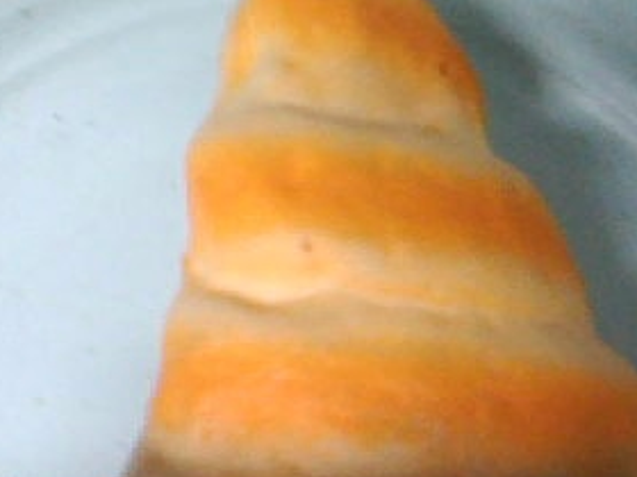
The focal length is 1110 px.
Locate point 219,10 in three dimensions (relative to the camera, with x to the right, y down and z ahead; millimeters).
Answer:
(-16, -38, 187)

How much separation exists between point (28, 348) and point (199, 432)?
80mm

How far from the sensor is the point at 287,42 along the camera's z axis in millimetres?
139

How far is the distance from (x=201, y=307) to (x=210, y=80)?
0.07 m

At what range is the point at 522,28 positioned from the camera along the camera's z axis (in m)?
0.18

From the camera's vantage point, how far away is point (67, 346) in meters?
0.18

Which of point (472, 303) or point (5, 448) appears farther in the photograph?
point (5, 448)

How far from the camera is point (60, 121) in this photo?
0.19 meters

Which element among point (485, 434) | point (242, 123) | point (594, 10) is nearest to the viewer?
point (485, 434)

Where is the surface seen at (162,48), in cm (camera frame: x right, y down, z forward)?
(-2.6, -3.2, 18.9)

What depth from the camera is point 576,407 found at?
11.4 centimetres

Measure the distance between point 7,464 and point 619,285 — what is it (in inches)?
4.02

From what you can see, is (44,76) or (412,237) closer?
(412,237)

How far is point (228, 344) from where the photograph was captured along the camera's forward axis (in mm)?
115

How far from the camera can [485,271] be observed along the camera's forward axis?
12.1 cm

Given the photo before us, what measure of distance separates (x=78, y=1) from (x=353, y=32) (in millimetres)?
70

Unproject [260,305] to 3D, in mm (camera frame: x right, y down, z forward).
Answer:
(-6, 7, 117)

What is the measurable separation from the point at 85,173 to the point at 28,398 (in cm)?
3.8

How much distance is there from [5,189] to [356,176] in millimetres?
86

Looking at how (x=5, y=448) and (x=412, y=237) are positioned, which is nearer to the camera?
(x=412, y=237)

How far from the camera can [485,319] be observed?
11.8 cm

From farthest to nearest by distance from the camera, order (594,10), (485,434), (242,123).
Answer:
(594,10) → (242,123) → (485,434)

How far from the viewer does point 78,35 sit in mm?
191
